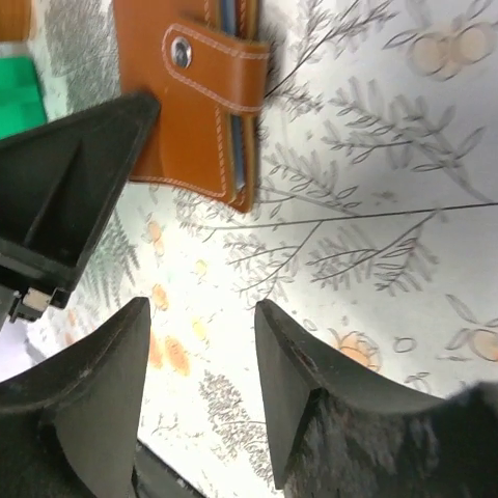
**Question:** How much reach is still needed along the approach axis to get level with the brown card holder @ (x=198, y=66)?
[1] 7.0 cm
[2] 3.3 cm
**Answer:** [1] 7.0 cm

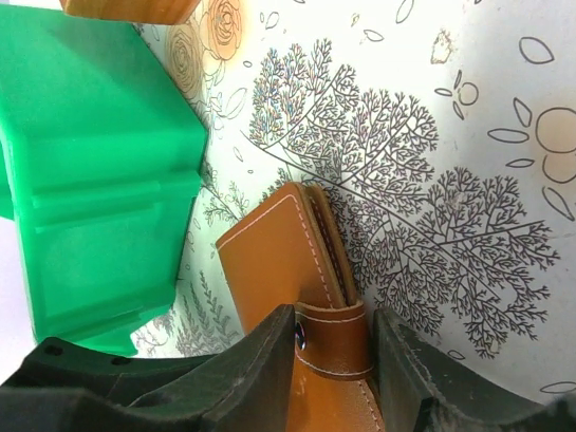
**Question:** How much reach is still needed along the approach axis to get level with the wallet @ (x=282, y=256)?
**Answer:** 1.9 cm.

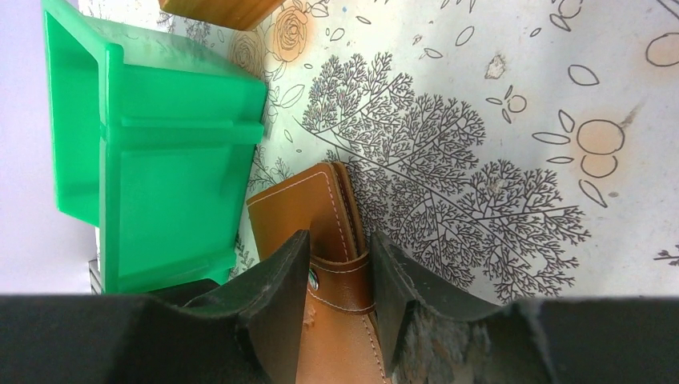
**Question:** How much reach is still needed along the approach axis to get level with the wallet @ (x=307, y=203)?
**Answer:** 1.4 cm.

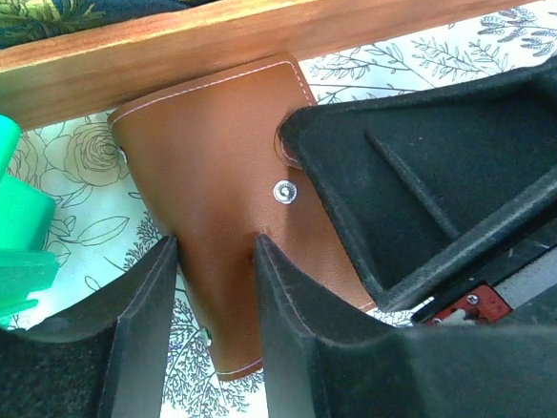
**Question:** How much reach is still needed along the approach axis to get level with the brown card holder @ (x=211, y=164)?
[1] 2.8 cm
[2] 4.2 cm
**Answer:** [1] 2.8 cm

